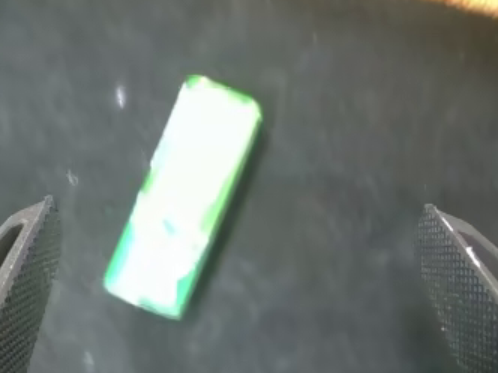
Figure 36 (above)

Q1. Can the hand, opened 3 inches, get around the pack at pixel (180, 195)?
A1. Yes.

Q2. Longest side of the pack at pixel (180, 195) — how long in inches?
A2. 3.3

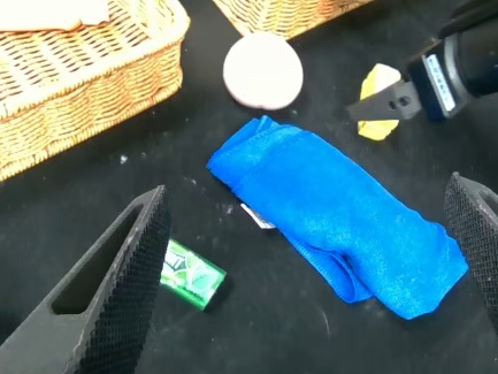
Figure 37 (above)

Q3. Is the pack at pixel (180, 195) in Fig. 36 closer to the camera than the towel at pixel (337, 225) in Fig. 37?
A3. Yes.

